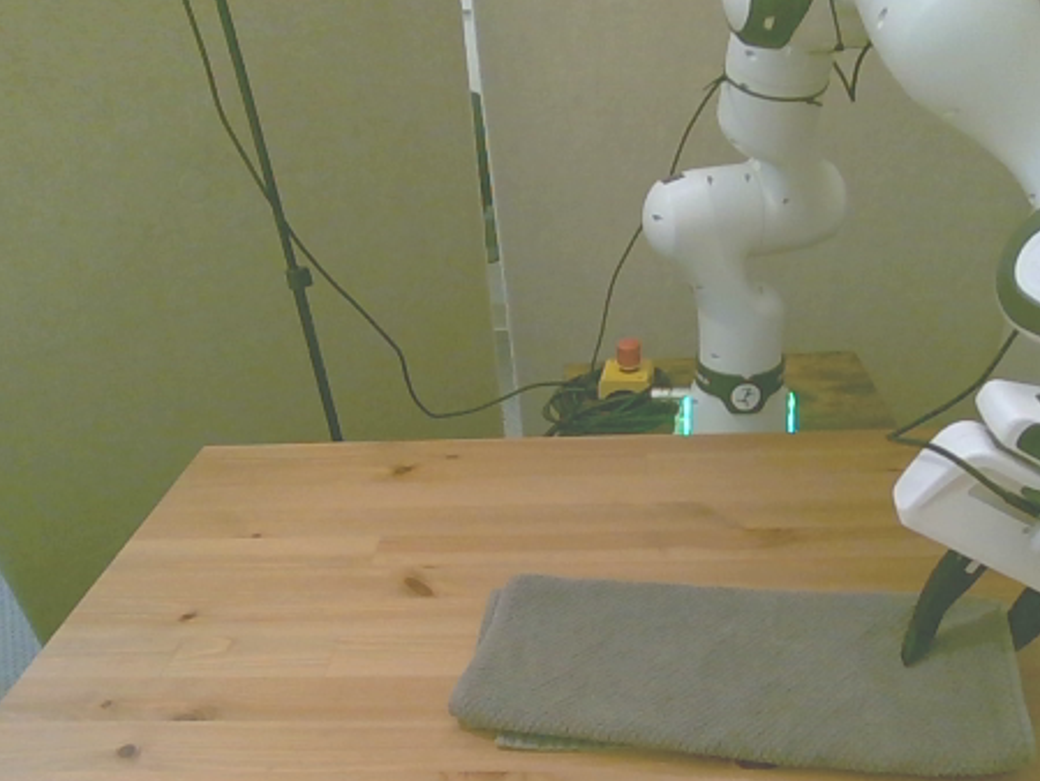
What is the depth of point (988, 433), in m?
0.564
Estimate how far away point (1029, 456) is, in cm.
54.7
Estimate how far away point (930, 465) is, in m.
0.577
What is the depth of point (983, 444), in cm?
55.4
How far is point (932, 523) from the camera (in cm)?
59.0
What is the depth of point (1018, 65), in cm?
63.8
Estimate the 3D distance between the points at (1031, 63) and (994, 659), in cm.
42.0
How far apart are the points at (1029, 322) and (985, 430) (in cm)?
7.5
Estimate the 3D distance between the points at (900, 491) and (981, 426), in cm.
6.4
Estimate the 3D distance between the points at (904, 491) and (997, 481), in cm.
5.6
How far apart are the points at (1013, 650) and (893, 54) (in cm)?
43.7
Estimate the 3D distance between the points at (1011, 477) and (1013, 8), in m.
0.325
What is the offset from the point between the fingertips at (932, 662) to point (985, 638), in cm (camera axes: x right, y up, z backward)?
3.5, 1.8, 0.9
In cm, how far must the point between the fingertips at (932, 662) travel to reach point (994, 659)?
4.2
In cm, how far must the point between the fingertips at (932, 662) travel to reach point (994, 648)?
4.5
